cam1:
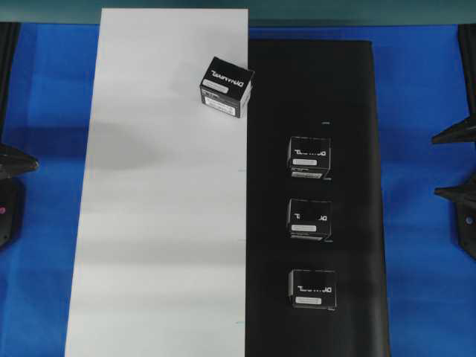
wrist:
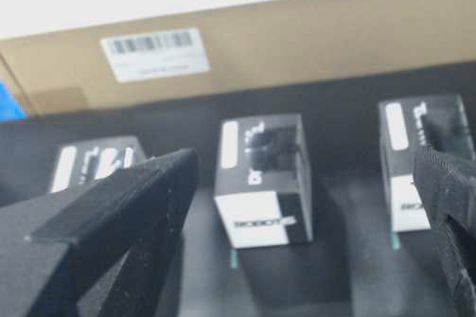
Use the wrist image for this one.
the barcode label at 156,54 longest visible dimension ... 7.2 cm
